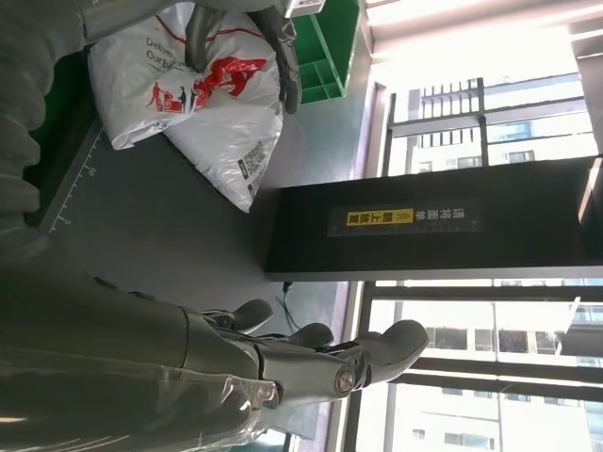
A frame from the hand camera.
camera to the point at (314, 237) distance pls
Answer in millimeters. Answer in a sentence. The depth at the point at (314, 237) is 526 millimetres.
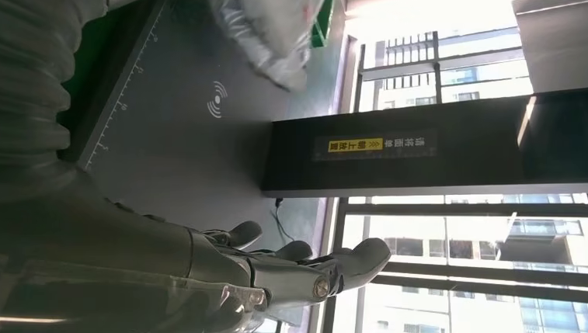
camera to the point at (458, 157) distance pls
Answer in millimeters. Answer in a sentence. The depth at the point at (458, 157) is 434 millimetres.
